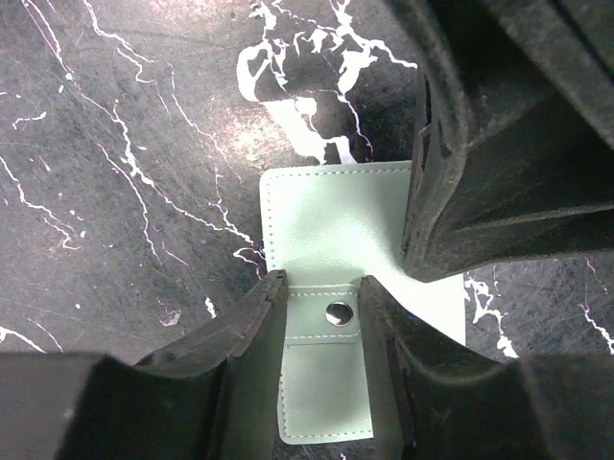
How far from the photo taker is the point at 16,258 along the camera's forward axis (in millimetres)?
167

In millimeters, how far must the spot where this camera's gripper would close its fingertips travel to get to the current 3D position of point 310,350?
26

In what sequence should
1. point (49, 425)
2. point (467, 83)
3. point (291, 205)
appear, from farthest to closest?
point (291, 205)
point (467, 83)
point (49, 425)

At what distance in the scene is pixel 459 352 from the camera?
7.7 cm

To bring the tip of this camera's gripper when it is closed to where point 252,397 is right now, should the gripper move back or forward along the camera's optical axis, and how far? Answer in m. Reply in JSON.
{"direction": "back", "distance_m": 0.070}

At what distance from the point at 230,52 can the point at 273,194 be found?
0.059 meters

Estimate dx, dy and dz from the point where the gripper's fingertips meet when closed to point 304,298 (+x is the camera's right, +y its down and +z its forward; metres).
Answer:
(-0.006, 0.006, 0.002)

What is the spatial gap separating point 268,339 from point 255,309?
0.62 inches

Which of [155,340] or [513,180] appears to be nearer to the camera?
[513,180]

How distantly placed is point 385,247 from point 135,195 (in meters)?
0.098

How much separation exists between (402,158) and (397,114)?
17 mm

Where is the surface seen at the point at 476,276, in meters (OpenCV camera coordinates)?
(0.072, 0.020, 0.173)

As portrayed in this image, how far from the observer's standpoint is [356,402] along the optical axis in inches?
6.09

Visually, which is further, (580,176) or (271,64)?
(271,64)

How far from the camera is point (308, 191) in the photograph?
147 millimetres

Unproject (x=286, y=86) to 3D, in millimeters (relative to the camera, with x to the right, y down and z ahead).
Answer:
(-8, -55, 161)

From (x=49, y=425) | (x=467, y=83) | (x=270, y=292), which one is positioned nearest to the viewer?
(x=49, y=425)

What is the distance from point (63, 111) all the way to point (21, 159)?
2.5 cm

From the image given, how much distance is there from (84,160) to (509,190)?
150 millimetres

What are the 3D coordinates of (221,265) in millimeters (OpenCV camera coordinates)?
(-34, 15, 169)

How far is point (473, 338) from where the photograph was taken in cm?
17.7

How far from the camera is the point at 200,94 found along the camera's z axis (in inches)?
6.32

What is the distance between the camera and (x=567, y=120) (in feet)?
0.254

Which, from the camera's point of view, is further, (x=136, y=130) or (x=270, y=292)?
(x=136, y=130)

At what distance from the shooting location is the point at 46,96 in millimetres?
159

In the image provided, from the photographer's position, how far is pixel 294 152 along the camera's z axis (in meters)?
0.164

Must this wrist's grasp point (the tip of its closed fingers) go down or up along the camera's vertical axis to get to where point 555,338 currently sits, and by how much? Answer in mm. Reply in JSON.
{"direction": "down", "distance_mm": 30}
